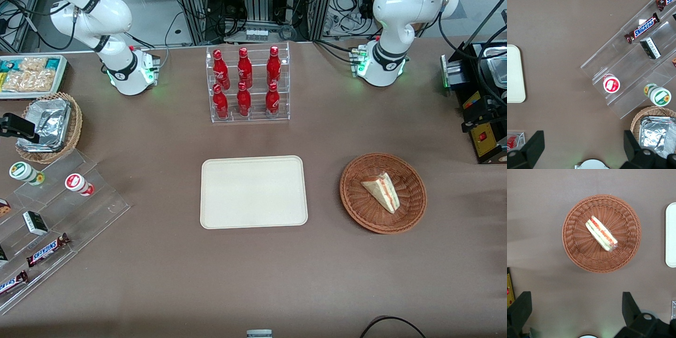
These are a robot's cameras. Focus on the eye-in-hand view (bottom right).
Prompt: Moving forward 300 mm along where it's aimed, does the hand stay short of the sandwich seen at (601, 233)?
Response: yep

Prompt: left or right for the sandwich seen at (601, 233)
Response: Looks like right.

